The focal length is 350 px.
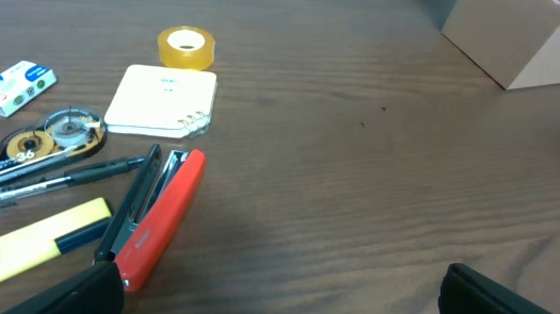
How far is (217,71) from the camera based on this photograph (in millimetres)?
350

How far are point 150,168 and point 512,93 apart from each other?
423mm

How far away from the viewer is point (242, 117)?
313 millimetres

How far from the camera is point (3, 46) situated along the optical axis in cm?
32.3

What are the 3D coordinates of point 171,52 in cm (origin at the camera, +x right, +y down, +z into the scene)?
(-10.4, -9.9, 32.9)

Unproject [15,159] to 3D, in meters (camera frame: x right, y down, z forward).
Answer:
(-0.180, 0.001, 0.232)

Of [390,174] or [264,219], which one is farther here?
[390,174]

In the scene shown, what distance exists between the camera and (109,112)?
27.3cm

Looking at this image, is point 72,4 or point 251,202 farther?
point 72,4

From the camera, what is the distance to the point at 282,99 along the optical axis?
0.339 metres

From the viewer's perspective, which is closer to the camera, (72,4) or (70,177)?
(70,177)

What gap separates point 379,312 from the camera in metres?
0.218

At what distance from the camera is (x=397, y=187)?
28.9 cm

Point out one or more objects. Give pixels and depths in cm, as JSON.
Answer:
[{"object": "stapler", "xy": [154, 222], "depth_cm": 20.9}]

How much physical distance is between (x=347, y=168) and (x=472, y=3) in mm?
308

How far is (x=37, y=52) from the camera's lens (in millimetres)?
325

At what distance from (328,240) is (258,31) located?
0.275 metres

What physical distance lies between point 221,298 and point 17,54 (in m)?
0.298
